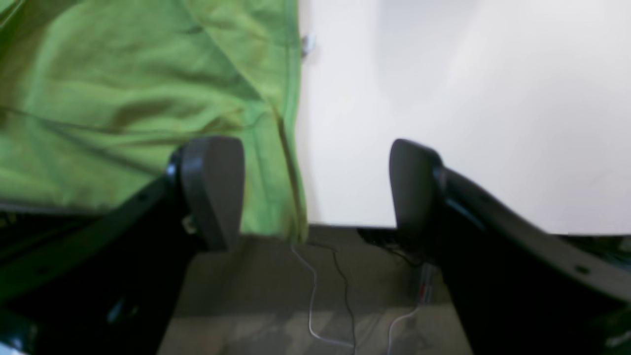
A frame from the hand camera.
What is the depth value of the spot at pixel (470,80) in cm? Digits only.
21.4
The spot at pixel (614,158): more than 20 cm from the lens or not?
yes
Judging from the image, how far is the spot at pixel (198,187) from the spot at pixel (470,80) in cm? Digits only.
22.4
From the camera, how far is the spot at pixel (315,252) in cm? Digits only.
98.4
how far is it the spot at pixel (315,252) to the spot at pixel (43,134)
(in cm) Digits only.
90.4
For the log: distance between the spot at pixel (358,261) and the spot at pixel (289,25) in cm? Digits only.
97.0
what depth is the spot at pixel (289,25) at
(in cm) Digits only.
16.9
closest to cam between the spot at pixel (358,261) and the spot at pixel (43,134)?
spot at pixel (43,134)
